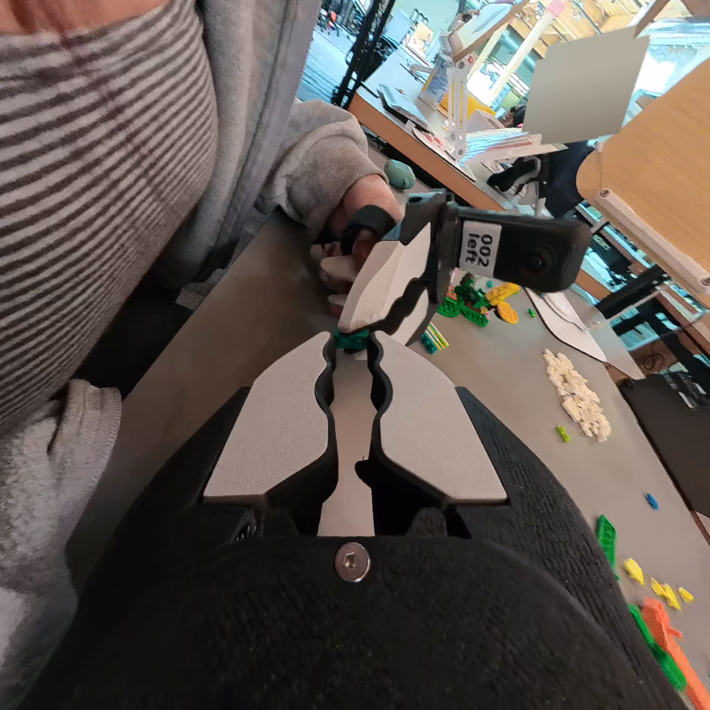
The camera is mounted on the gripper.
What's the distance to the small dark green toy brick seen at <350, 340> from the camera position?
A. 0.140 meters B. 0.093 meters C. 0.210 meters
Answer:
A
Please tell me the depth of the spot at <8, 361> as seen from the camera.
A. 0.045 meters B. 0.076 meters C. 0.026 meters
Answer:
B
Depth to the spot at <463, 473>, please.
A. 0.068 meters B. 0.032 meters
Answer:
A
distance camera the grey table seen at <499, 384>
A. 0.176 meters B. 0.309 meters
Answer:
B
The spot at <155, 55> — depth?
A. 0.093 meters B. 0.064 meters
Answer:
A
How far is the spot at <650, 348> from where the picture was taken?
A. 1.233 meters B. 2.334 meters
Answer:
B
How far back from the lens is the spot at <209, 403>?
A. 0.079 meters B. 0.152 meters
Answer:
B
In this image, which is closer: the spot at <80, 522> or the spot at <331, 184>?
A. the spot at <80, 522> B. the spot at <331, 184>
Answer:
A
